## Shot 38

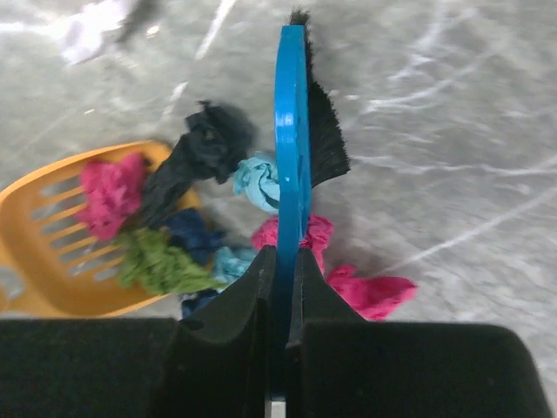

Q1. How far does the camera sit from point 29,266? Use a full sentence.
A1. The camera sees point 29,266 at a depth of 22.5 centimetres.

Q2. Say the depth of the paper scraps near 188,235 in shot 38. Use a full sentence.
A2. The camera depth at the paper scraps near 188,235 in shot 38 is 23.8 centimetres.

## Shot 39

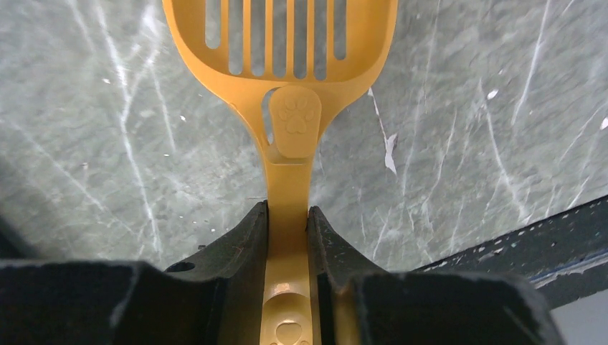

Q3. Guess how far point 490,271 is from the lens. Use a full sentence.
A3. Point 490,271 sits 29.6 centimetres from the camera.

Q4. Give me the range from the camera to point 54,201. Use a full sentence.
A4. Measured from the camera, point 54,201 is 22.0 centimetres away.

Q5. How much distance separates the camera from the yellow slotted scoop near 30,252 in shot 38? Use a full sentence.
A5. The distance from the camera to the yellow slotted scoop near 30,252 in shot 38 is 22.8 centimetres.

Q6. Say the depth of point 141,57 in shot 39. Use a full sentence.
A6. Relative to the camera, point 141,57 in shot 39 sits at a depth of 19.0 centimetres.

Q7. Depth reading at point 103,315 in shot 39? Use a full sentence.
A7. Point 103,315 in shot 39 appears at a camera distance of 3.2 centimetres.

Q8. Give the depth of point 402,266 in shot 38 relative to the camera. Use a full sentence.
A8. Point 402,266 in shot 38 lies at roughly 25.6 centimetres from the camera.

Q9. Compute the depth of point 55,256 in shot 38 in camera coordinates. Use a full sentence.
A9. The distance between the lens and point 55,256 in shot 38 is 24.1 centimetres.

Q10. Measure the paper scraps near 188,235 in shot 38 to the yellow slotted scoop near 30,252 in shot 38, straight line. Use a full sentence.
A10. The distance separating the paper scraps near 188,235 in shot 38 and the yellow slotted scoop near 30,252 in shot 38 is roughly 9.0 centimetres.

